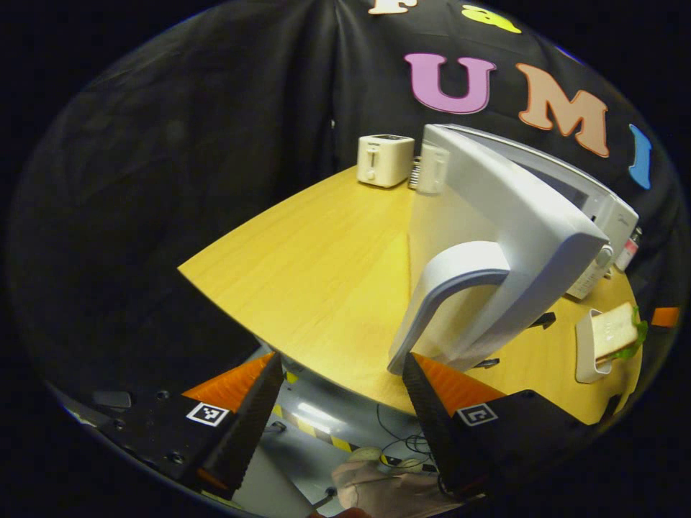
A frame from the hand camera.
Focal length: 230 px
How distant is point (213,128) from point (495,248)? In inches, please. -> approx. 25.7 inches
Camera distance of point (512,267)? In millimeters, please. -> approx. 91 millimeters
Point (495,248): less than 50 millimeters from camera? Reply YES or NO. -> NO
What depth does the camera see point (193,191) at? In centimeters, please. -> approx. 47.5 centimeters
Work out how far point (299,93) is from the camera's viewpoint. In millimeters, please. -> approx. 600 millimeters
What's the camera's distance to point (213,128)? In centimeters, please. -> approx. 43.0 centimeters
